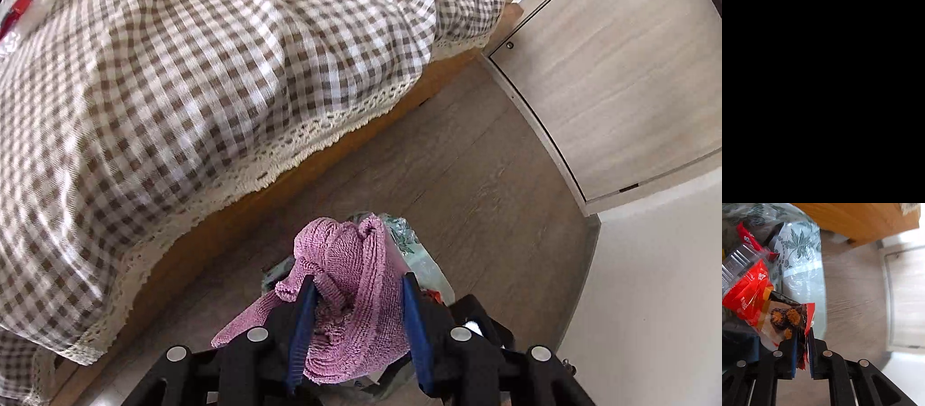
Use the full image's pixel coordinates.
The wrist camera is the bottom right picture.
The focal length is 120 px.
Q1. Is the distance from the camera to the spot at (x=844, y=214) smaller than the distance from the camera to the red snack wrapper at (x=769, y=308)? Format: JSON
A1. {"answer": false}

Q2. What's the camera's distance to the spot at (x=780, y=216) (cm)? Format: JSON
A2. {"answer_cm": 14.2}

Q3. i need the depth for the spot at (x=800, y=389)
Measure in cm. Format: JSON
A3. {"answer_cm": 37.5}

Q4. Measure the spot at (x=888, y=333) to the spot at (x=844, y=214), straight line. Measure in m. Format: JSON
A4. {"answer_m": 1.020}

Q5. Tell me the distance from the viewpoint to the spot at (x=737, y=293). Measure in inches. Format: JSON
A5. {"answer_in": 4.3}

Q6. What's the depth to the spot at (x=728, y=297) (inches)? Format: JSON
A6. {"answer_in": 4.2}

